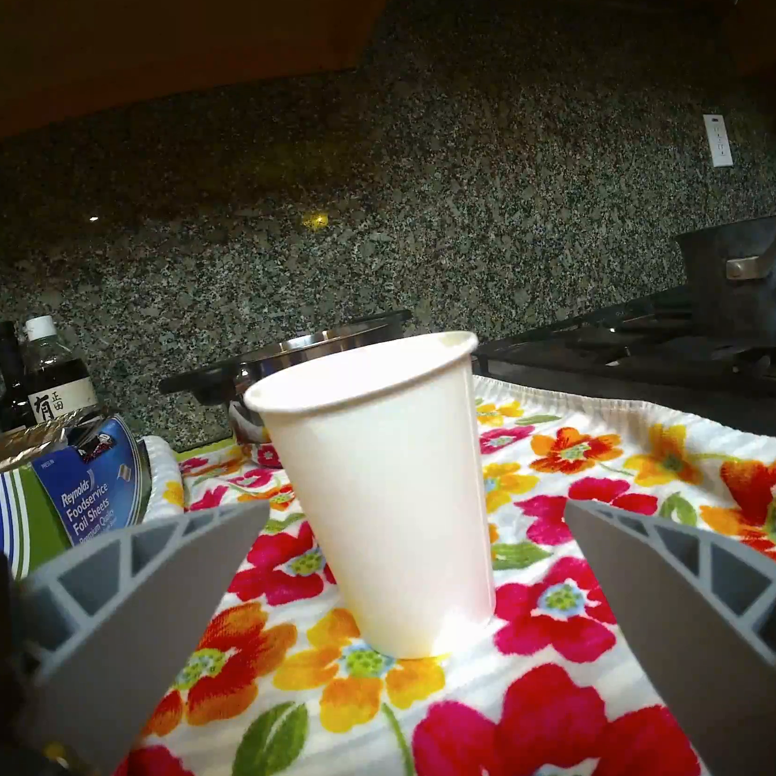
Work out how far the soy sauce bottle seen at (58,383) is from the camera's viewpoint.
Around 17.0 inches
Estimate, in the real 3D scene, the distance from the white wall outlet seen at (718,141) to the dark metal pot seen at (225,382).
Around 42.3 inches
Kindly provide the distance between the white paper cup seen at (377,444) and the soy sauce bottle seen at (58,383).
Around 18.5 inches
